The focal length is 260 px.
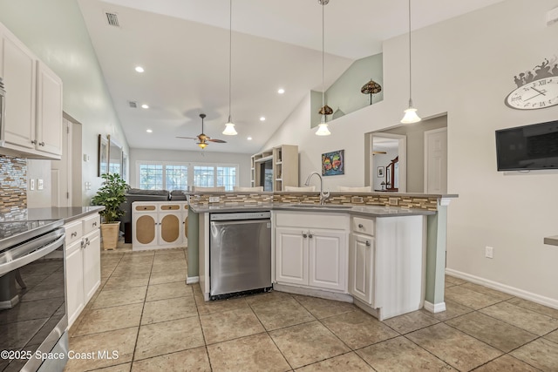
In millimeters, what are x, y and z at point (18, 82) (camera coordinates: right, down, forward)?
(-1790, -714, 1767)

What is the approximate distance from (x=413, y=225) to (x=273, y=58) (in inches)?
162

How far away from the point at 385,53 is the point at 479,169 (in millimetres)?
2366

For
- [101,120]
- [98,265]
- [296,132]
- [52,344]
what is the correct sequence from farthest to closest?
1. [296,132]
2. [101,120]
3. [98,265]
4. [52,344]

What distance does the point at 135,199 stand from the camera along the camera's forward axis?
4.45 metres

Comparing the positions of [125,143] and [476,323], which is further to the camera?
[125,143]

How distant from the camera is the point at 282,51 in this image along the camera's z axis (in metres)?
4.80

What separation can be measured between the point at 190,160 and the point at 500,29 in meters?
8.99

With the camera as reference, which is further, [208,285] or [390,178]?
[390,178]

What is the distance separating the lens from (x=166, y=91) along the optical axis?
18.4ft

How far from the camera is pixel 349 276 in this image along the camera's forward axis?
2.34 m

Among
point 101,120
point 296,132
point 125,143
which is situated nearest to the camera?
point 101,120

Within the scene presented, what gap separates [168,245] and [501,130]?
4.78m

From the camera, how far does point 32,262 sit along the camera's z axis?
1243 millimetres

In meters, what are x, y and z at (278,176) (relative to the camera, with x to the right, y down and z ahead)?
(-0.01, -0.25, 6.78)

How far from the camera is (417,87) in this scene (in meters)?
3.61

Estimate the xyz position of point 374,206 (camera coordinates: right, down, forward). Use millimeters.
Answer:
(989, 217, 2662)

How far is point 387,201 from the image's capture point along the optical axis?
107 inches

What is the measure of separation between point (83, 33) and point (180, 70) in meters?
1.55

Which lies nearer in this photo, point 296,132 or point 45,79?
point 45,79

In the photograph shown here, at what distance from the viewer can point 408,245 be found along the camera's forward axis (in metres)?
2.21

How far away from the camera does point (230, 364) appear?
155cm

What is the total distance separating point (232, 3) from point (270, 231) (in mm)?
3025
